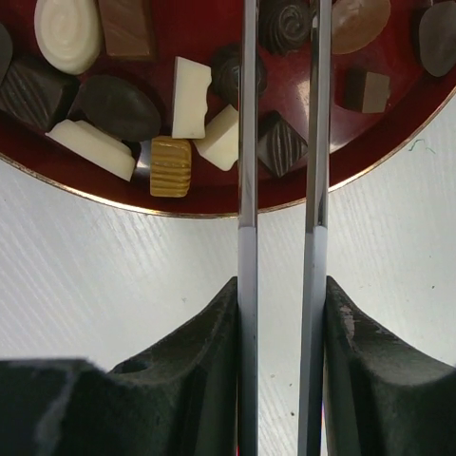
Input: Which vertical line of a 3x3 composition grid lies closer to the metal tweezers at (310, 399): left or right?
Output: right
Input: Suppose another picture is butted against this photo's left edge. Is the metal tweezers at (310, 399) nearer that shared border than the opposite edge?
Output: no
